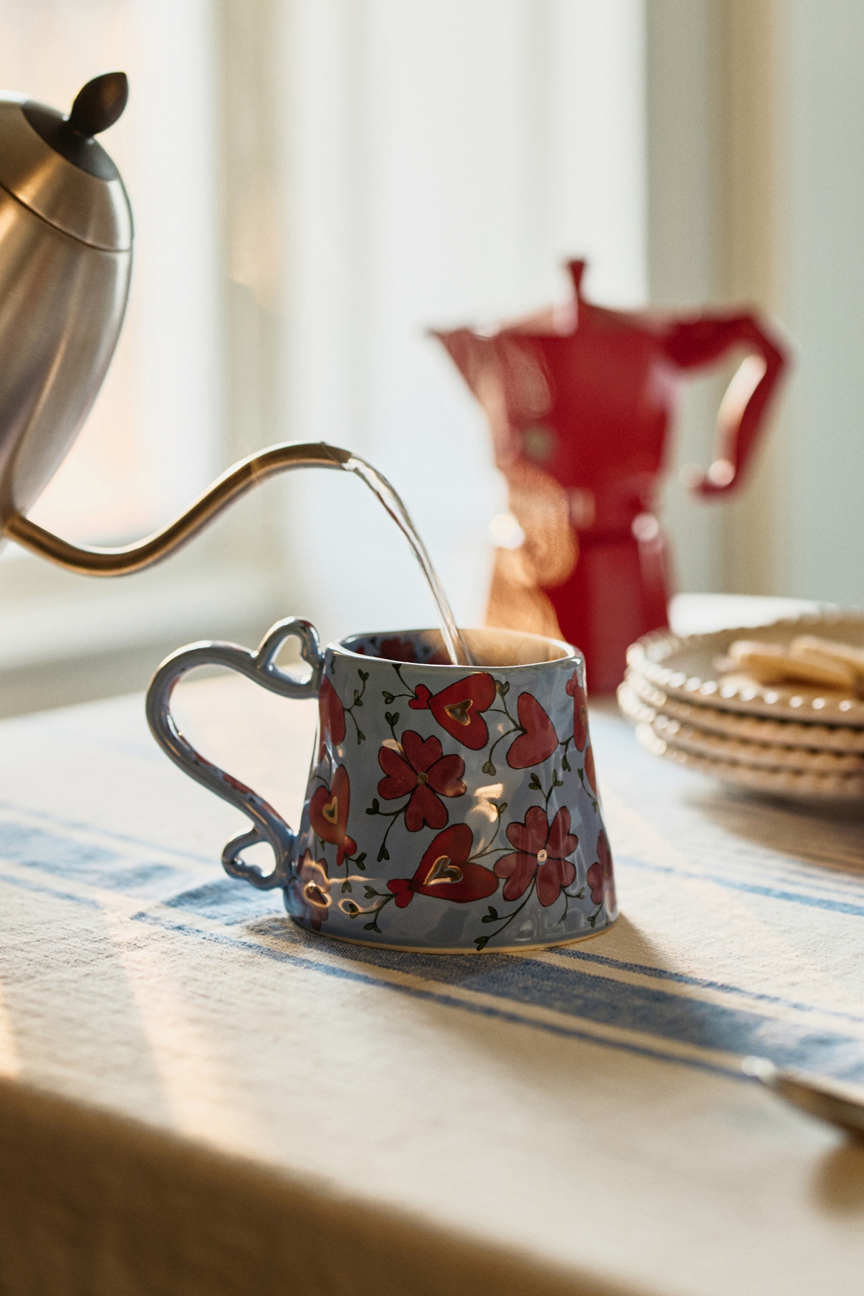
shallower of the mug rim at <451, 665> and the red moka pot at <603, 459>: the mug rim
depth excess of the mug handle at <206, 767> over point <204, 1029>: 8.0 cm
the blue mug with red hearts at <424, 790> range from camera: 57.0 cm
